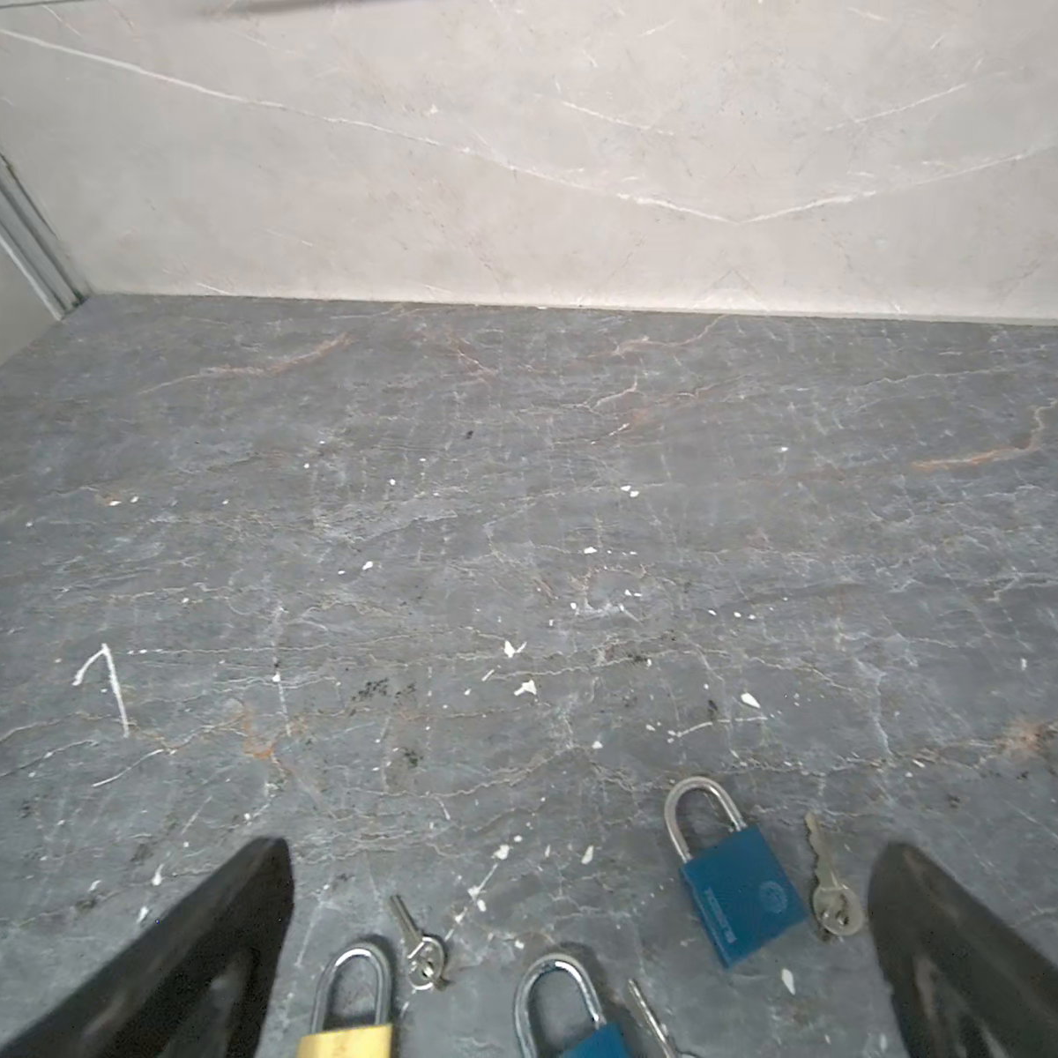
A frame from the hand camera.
**Question:** Point to the brass padlock, then give the depth in mm. (Use 'unknown' if it's out of view.)
**Answer:** column 349, row 1017, 225 millimetres

**Question:** Give a pixel on a blue padlock, and its distance along the optical axis in mm. (Use 'unknown' if it's out of view.)
**Answer:** column 731, row 893, 227 millimetres

**Question:** What's the distance to the small key at pixel column 832, row 893 from the camera position? (Use 'unknown' if it's out of view.)
**Answer:** About 235 millimetres

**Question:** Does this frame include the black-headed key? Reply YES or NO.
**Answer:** NO

